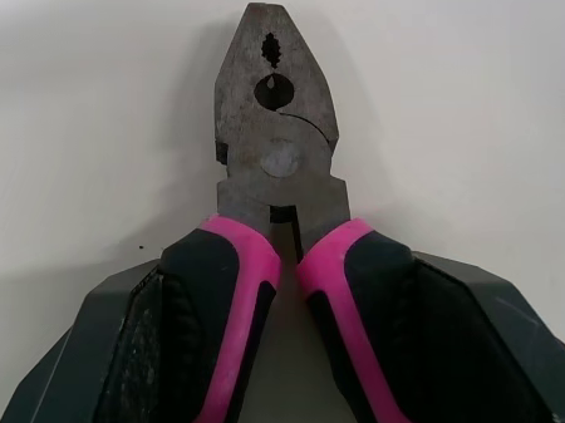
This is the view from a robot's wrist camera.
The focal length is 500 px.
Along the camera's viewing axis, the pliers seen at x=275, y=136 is 11.0 centimeters out.
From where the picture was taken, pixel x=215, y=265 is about 8.7 centimeters away.
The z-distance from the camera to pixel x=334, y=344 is 7.9 centimeters.
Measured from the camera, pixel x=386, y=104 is 12.6 centimeters away.
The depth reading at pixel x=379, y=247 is 9.1 centimeters.
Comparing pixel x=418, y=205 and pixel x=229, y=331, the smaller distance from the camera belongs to pixel x=229, y=331.
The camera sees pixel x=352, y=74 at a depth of 12.9 centimeters.
